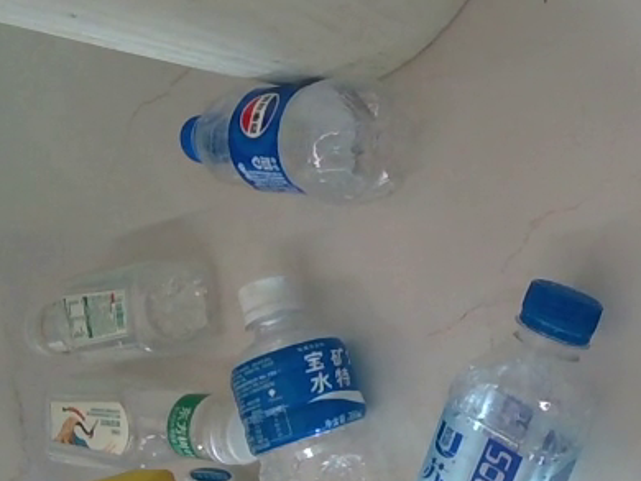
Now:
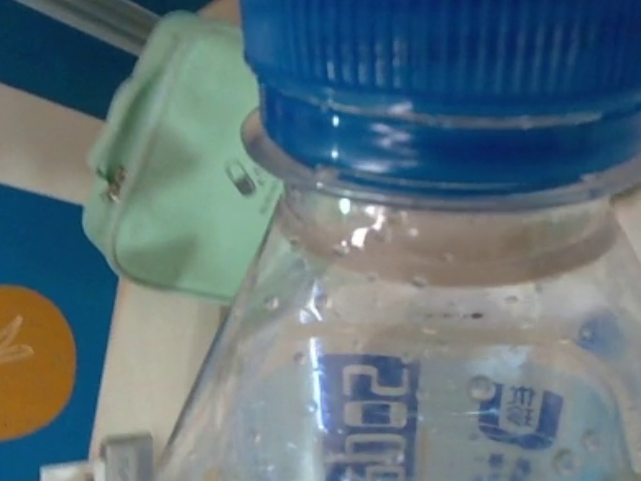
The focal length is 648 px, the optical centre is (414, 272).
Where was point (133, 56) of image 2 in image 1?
out of view
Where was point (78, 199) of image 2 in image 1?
out of view
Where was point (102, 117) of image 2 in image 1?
out of view
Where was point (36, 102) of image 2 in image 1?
out of view
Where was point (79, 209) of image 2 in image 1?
out of view
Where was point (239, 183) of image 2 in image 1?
out of view
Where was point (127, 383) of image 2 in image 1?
out of view
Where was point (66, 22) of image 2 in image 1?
out of view
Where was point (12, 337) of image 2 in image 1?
out of view
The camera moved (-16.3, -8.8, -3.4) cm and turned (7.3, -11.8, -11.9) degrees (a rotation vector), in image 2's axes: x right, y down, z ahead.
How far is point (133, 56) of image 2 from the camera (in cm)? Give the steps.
Match in image 1: out of view, so can't triangulate
Estimated depth: about 80.3 cm
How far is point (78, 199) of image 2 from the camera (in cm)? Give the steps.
Match in image 1: out of view, so can't triangulate
Estimated depth: about 73.9 cm
